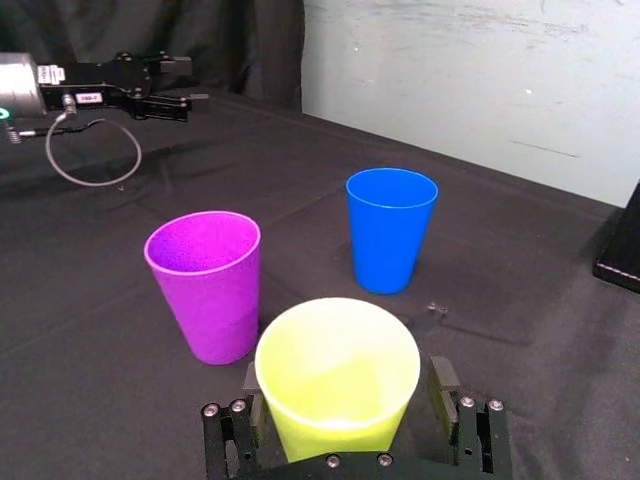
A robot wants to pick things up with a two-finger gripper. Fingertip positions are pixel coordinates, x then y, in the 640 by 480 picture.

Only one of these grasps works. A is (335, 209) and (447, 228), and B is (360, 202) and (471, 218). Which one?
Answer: A

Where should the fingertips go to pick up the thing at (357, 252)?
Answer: [[330, 217], [446, 227]]

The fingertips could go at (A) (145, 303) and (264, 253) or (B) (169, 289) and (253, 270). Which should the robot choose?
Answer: A

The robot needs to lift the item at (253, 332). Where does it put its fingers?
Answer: [[137, 295], [280, 264]]

